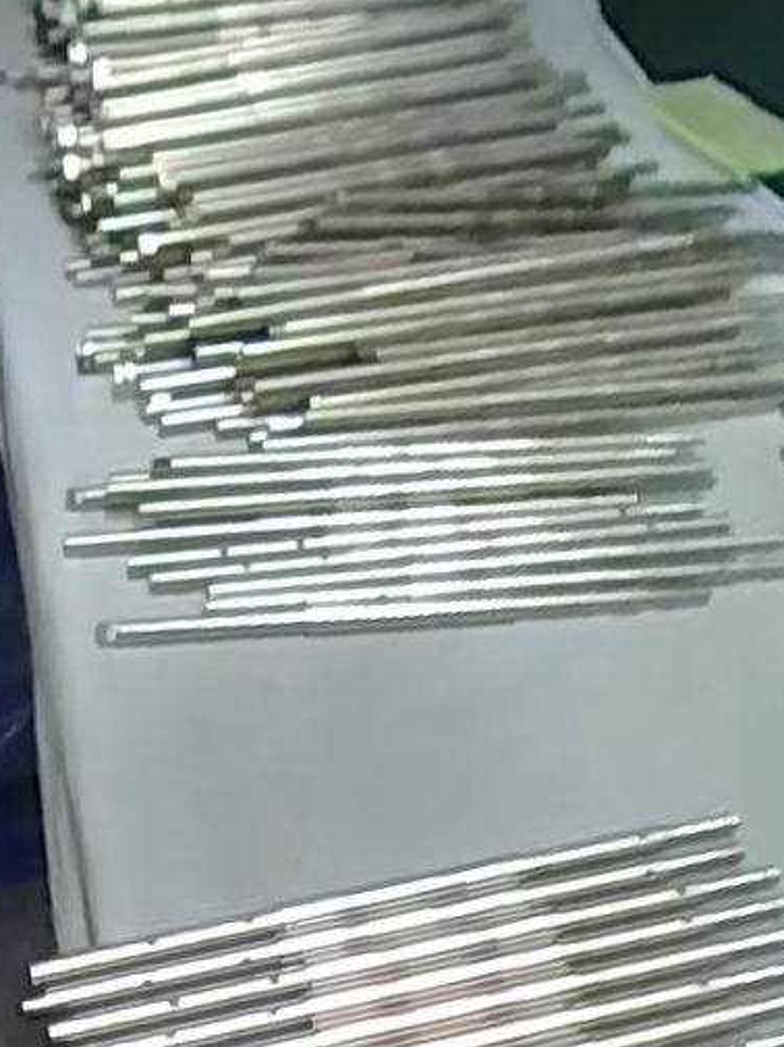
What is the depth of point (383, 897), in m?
0.399
